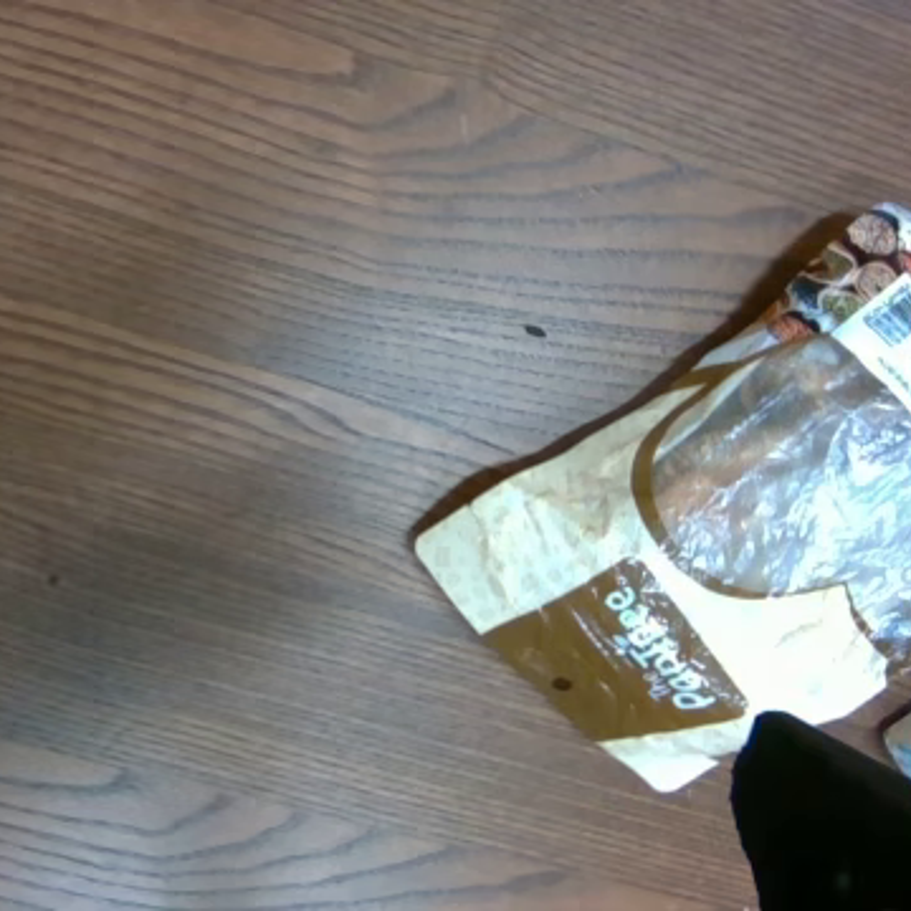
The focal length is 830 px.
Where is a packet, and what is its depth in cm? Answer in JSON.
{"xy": [709, 570], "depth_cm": 27.9}
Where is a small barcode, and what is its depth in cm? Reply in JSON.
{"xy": [897, 317], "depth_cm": 28.8}
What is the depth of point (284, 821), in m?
0.322
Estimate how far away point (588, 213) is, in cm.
31.5
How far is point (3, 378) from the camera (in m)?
0.299
